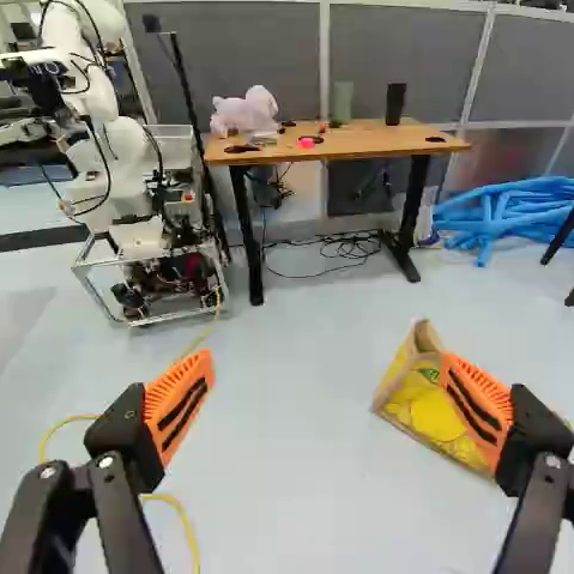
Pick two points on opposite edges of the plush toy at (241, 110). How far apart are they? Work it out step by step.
Physical size ≈ 28.0 cm
Edges: (212, 114), (277, 106)
Apparent size = √((277 − 212)² + (114 − 106)²) = 65 px
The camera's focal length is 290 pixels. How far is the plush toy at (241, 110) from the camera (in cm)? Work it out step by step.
Distance = focal length × physical size / apparent size = 290 × 28.0 / 65 = 124.9 cm
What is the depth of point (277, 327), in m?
1.351
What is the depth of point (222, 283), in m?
1.243
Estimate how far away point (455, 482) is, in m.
0.879
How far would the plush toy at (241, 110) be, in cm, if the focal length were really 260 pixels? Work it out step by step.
Distance = focal length × physical size / apparent size = 260 × 28.0 / 65 = 112.0 cm
